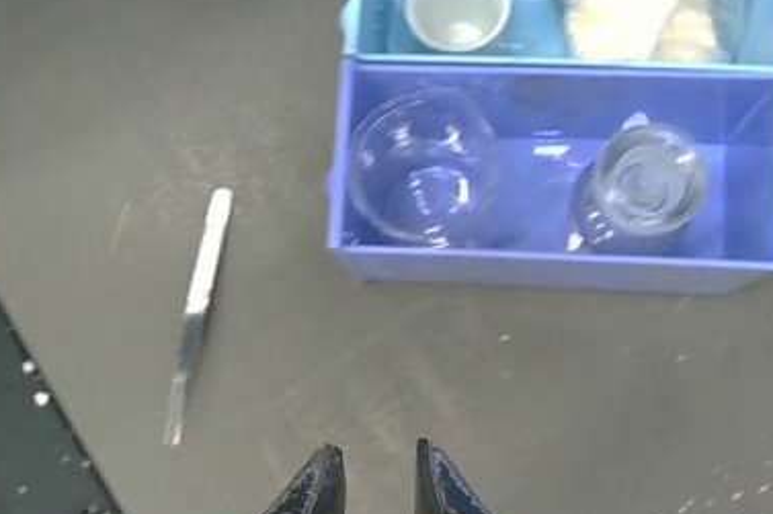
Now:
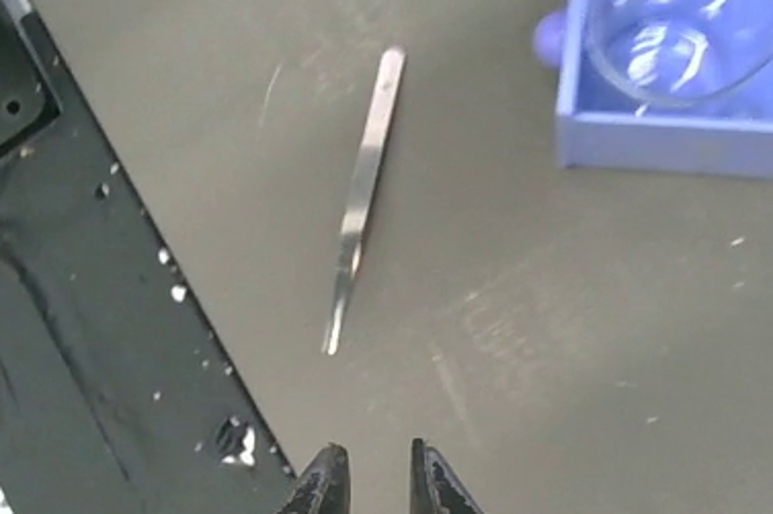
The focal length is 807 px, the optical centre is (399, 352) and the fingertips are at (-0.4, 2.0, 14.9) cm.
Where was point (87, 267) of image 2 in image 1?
out of view
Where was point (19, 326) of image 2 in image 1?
out of view
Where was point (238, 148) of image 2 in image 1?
[93, 272]
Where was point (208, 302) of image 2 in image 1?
[68, 405]
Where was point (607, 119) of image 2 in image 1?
[379, 250]
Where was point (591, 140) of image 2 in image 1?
[374, 264]
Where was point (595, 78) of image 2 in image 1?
[361, 220]
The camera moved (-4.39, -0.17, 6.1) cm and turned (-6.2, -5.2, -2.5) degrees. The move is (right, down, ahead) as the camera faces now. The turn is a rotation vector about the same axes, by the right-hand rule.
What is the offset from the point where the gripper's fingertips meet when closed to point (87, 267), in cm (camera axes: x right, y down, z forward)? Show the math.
Match in image 1: out of view, so can't triangulate
Depth by eye ≈ 34.2 cm
Right of the camera = (x - centre x) * depth / focal length = (87 - 399) * 34.2 / 807 = -13.2 cm
Down from the camera = (y - centre y) * depth / focal length = (267 - 352) * 34.2 / 807 = -3.6 cm
Offset = (right, down, depth) - fingertips = (-13.2, -3.6, 34.2) - (-0.4, 2.0, 14.9) = (-12.8, -5.6, 19.3) cm
If I closed now, would that point be between the fingertips? no
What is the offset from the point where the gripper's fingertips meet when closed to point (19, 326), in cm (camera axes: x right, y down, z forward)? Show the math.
Match in image 1: out of view, so can't triangulate
Depth by eye ≈ 34.6 cm
Right of the camera ≈ -16.5 cm
Down from the camera ≈ -1.1 cm
Offset = (right, down, depth) - fingertips = (-16.5, -1.1, 34.6) - (-0.4, 2.0, 14.9) = (-16.1, -3.1, 19.7) cm
If I closed now, would that point be between the fingertips? no
